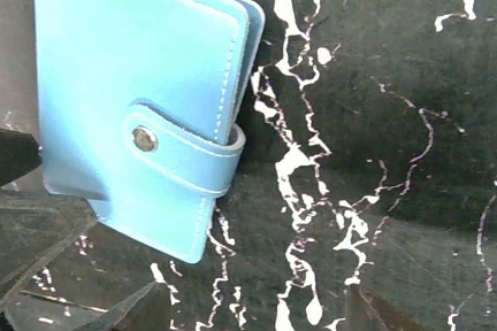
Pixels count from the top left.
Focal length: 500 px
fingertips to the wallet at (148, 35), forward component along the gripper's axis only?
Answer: ~60 mm
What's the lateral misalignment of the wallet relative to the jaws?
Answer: left 31 mm
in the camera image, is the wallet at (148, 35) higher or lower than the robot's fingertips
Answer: higher
